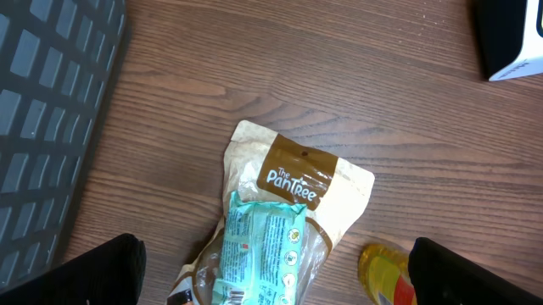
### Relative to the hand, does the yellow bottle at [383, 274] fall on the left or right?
right

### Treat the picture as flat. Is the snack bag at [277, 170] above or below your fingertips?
above

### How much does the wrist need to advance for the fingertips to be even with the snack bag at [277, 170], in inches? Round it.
7 inches

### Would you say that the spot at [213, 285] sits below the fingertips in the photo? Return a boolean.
true

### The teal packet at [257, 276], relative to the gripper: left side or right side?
left

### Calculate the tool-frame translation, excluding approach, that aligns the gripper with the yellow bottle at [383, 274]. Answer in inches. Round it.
right 4 inches and down 6 inches

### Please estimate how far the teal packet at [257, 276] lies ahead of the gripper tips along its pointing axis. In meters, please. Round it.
0.10 meters

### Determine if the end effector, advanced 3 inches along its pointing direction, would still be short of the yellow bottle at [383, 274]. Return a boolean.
true

